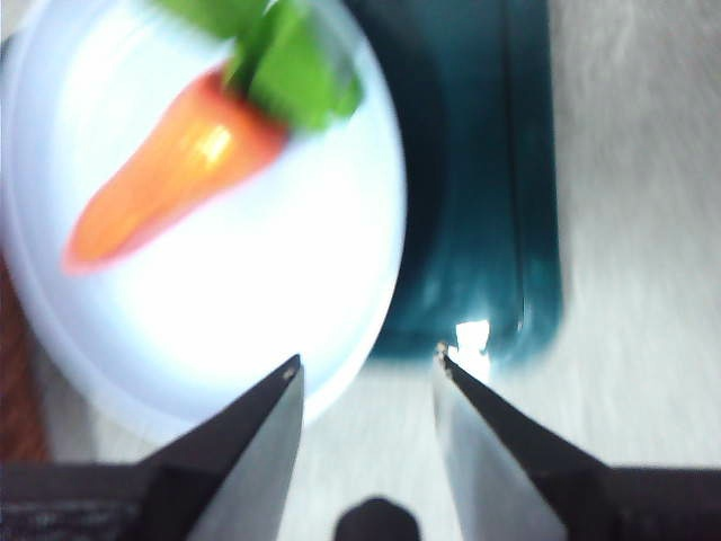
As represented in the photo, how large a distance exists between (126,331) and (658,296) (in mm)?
222

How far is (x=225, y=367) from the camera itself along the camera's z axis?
222 millimetres

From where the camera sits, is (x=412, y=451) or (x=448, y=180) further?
(x=412, y=451)

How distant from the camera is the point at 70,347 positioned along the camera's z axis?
0.233 meters

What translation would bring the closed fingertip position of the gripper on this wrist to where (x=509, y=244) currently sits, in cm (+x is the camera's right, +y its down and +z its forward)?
(4.7, -3.8, 5.0)

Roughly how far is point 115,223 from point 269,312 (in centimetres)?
7.2

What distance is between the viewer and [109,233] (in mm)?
213

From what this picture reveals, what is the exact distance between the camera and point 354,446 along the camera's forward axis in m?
0.221

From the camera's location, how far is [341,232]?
19.4 cm

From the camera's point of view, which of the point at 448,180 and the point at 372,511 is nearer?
the point at 448,180

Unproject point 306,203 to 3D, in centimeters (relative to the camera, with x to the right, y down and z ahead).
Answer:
(-2.4, -2.6, 19.9)

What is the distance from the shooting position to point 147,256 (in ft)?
0.783

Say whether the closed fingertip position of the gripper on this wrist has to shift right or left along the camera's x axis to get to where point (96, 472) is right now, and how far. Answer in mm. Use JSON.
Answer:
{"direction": "left", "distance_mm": 32}

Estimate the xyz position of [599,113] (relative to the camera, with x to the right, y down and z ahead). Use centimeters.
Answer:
(7.2, -4.8, 15.9)

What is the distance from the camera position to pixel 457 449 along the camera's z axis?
110 mm

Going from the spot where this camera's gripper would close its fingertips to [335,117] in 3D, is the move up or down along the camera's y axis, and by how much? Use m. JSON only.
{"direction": "up", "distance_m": 0.077}

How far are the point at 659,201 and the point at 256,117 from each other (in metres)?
0.128

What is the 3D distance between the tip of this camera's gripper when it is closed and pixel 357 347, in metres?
0.050

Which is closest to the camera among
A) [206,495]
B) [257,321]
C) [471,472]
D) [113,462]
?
[206,495]

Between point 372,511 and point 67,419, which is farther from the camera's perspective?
point 67,419

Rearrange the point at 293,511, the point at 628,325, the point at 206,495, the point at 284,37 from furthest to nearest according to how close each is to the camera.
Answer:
the point at 293,511
the point at 628,325
the point at 284,37
the point at 206,495

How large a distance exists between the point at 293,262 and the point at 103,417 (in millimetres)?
162

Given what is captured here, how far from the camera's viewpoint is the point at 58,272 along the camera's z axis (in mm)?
242

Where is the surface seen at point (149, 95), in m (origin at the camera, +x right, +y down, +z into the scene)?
(-0.094, -0.074, 0.217)

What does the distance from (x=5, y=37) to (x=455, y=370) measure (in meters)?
0.295

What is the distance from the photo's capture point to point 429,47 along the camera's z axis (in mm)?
173

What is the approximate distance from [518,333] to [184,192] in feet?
0.431
